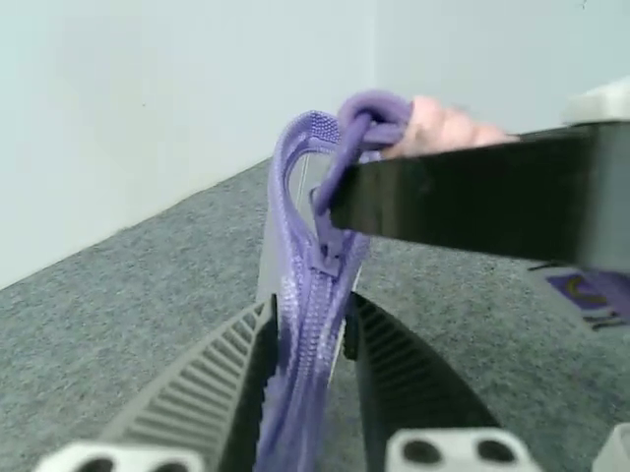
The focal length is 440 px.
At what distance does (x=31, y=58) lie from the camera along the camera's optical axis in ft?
1.334

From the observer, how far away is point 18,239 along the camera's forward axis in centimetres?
44.5

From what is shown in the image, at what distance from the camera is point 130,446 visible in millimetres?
75

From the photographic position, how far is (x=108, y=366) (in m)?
0.353

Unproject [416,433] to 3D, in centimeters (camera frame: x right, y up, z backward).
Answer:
(1.9, -3.5, -8.0)

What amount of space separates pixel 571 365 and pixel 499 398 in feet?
0.212

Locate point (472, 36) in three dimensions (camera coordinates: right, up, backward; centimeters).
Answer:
(21.3, 26.6, -59.4)

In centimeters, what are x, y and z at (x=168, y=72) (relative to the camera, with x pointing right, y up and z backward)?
(-16.4, 18.7, -50.9)

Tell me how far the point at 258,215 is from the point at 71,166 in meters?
0.202

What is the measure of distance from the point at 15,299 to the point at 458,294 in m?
0.418

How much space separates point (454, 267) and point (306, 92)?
0.389 metres

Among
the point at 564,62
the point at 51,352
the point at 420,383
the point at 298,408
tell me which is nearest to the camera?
the point at 420,383

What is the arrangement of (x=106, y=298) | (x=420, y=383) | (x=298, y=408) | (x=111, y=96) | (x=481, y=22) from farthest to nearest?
(x=481, y=22) > (x=111, y=96) > (x=106, y=298) > (x=298, y=408) > (x=420, y=383)

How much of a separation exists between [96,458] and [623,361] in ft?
1.202

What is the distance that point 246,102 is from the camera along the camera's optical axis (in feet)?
1.974

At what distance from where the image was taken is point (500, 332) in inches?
13.88

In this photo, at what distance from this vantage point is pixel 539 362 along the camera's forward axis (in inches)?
12.87

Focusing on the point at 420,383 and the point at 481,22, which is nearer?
the point at 420,383

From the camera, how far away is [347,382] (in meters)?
0.325

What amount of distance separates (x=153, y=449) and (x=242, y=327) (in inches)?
1.70

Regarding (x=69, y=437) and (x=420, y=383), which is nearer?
(x=420, y=383)

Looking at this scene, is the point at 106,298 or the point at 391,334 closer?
the point at 391,334

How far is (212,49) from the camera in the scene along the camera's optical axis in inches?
21.26
